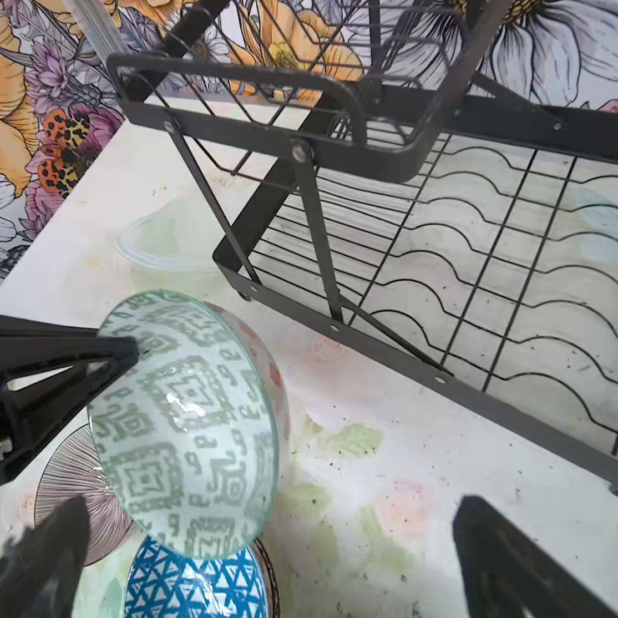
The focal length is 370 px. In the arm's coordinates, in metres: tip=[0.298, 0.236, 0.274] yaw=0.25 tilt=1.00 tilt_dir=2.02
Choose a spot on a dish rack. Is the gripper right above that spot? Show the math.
Dish rack: pixel (536, 253)
Where the gripper would land: (361, 523)
Error right in the image ≈ 0.189 m
Error up in the image ≈ 0.204 m
Image right, in the arm's axes = (cos(yaw), sin(yaw)) = (cos(0.25), sin(0.25)) = (0.969, 0.247)
Image up, in the arm's axes = (-sin(yaw), cos(yaw)) = (-0.247, 0.969)
Move = error right · image right + error up · image up = 0.189 · (0.969, 0.247) + 0.204 · (-0.247, 0.969) = (0.133, 0.244) m
New position = tip + move = (0.298, 0.236) + (0.133, 0.244) = (0.431, 0.480) m
Length of the move = √(0.133² + 0.244²) = 0.278 m
Lined up (within 0.02 m)? 0.278 ≥ 0.02, so no
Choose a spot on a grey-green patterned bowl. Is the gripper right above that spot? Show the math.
Grey-green patterned bowl: pixel (185, 434)
Where the gripper would land: (361, 523)
Error right in the image ≈ -0.082 m
Error up in the image ≈ 0.043 m
Image right, in the arm's axes = (cos(yaw), sin(yaw)) = (cos(0.25), sin(0.25)) = (0.969, 0.247)
Image up, in the arm's axes = (-sin(yaw), cos(yaw)) = (-0.247, 0.969)
Move = error right · image right + error up · image up = -0.082 · (0.969, 0.247) + 0.043 · (-0.247, 0.969) = (-0.090, 0.021) m
New position = tip + move = (0.298, 0.236) + (-0.090, 0.021) = (0.208, 0.257) m
Length of the move = √((-0.090)² + 0.021²) = 0.092 m
Lined up (within 0.02 m)? 0.092 ≥ 0.02, so no
